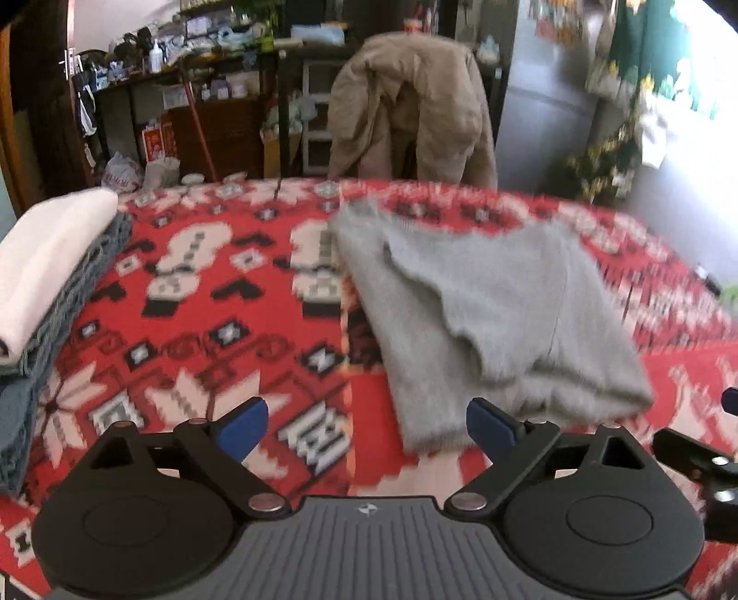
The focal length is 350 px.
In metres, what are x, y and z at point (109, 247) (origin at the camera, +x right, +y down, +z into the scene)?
(-0.260, -0.074, 0.265)

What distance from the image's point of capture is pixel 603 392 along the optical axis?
0.19 metres

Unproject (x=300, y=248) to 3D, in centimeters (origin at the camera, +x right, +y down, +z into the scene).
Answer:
(-6.2, -6.7, 30.3)

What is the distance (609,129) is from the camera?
3.641 feet

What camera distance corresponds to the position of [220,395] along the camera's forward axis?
18.7 cm

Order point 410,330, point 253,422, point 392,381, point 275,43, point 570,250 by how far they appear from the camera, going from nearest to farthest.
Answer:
point 253,422 < point 392,381 < point 410,330 < point 570,250 < point 275,43

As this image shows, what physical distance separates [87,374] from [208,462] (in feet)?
0.64

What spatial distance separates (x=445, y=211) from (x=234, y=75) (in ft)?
5.19

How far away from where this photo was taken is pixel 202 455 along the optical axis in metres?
0.07

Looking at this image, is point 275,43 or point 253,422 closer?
point 253,422

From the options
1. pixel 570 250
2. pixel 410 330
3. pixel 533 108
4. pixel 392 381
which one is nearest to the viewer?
pixel 392 381

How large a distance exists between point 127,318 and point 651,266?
1.960 ft

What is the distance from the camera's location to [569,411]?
18.0 cm

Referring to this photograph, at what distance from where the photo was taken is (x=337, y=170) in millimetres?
1150

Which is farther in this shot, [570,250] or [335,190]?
[335,190]

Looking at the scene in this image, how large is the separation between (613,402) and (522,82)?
153.3 centimetres

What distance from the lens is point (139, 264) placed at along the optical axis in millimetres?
274

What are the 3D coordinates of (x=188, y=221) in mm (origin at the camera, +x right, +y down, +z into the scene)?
(-203, -113, 337)

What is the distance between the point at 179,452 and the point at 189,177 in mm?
1838

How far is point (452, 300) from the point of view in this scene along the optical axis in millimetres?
225

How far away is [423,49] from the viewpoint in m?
0.75

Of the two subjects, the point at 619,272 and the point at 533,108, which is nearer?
the point at 619,272

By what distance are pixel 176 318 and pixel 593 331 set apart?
315 millimetres
